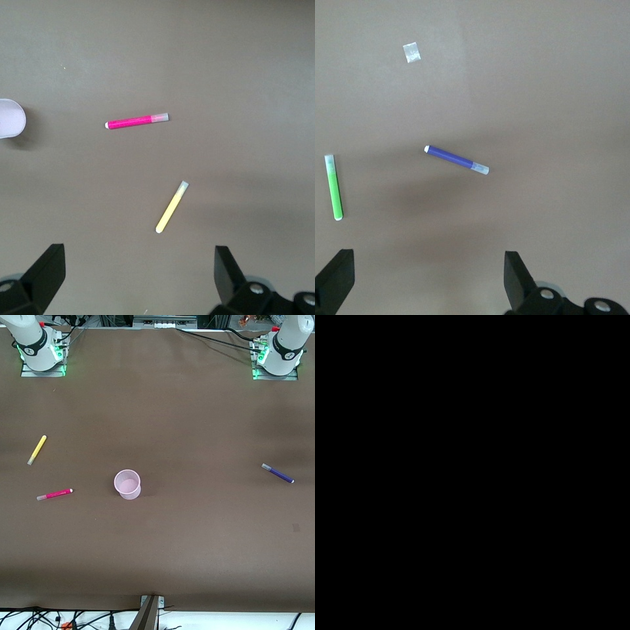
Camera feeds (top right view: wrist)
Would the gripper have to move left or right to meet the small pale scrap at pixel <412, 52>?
left

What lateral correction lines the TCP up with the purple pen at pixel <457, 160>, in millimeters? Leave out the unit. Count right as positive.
+30

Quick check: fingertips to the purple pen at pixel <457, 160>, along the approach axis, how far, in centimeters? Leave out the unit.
33

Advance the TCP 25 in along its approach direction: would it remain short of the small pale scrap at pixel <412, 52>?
No

